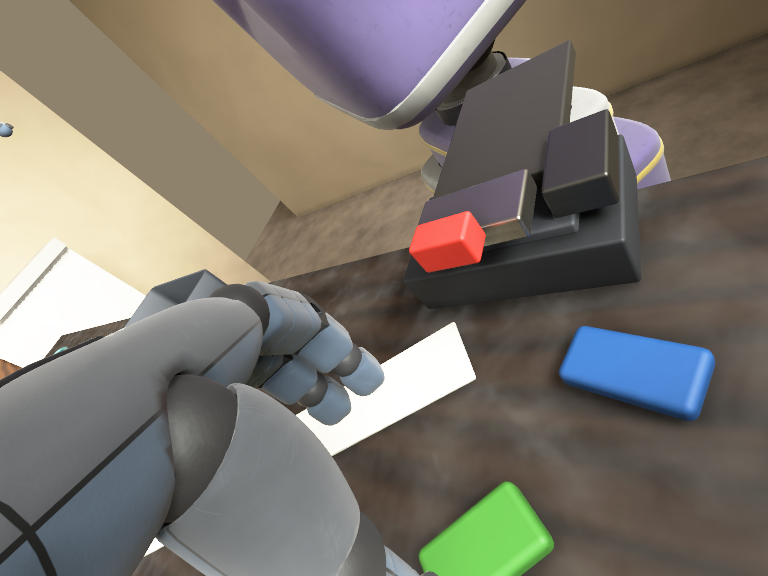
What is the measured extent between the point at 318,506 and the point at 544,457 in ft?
0.49

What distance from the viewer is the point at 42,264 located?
1.27 meters

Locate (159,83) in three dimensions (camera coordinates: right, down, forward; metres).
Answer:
(-1.105, -1.006, 2.054)

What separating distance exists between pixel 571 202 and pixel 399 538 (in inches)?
7.29

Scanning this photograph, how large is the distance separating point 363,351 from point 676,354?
5.04 inches

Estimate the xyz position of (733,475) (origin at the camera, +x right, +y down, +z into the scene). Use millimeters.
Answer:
(124, 66, 148)

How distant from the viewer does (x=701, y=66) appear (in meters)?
1.32

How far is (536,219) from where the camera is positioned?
0.22m

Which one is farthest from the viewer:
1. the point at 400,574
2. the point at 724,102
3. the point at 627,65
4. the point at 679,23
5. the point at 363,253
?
the point at 363,253

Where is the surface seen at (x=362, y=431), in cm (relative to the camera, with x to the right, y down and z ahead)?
(-1.3, 8.9, 26.0)

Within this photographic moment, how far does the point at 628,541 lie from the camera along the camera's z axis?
154mm

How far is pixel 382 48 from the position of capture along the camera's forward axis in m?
0.40

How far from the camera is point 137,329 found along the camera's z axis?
0.08 meters

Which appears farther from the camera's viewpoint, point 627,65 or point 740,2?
point 627,65

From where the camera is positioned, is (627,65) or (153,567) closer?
(153,567)

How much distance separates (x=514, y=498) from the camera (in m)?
0.18

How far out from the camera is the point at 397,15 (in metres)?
0.39

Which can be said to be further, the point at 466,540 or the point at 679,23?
the point at 679,23

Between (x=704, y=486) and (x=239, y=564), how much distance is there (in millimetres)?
165

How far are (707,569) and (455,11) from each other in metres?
0.45

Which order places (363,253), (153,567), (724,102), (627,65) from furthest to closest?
(363,253)
(627,65)
(724,102)
(153,567)

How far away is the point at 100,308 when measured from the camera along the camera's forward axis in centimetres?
139.0

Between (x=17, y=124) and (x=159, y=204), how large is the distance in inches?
21.10
